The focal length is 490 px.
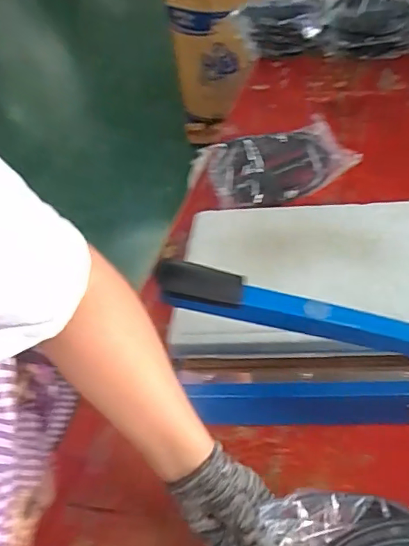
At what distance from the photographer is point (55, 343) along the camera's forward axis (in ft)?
1.317

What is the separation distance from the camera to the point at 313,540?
465 millimetres

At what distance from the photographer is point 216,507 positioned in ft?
1.410

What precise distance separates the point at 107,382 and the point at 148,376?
0.033m

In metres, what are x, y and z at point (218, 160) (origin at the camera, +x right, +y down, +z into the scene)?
(0.036, -0.246, 1.073)

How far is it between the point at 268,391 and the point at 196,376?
8.8 centimetres

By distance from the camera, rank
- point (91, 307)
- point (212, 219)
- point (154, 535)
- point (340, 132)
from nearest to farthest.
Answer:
point (91, 307) < point (154, 535) < point (212, 219) < point (340, 132)

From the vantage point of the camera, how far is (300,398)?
22.67 inches

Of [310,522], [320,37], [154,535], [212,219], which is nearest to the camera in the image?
[310,522]

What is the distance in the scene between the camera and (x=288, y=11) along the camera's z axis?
1359 millimetres

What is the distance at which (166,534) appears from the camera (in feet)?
1.831

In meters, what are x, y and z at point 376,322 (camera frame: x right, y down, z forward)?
(0.187, 0.054, 0.509)

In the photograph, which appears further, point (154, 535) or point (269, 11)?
point (269, 11)

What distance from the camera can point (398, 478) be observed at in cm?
54.7

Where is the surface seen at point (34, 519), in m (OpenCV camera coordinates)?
(-0.152, 0.226, 0.477)

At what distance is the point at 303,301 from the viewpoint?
0.516 m

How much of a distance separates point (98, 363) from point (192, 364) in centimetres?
21.9

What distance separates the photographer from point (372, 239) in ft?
2.396

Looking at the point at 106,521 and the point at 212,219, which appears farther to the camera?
the point at 212,219

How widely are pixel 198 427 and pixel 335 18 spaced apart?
1.326 meters

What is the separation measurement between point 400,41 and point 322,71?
9.93 inches

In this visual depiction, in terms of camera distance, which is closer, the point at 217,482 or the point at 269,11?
the point at 217,482

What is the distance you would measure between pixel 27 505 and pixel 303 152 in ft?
2.630
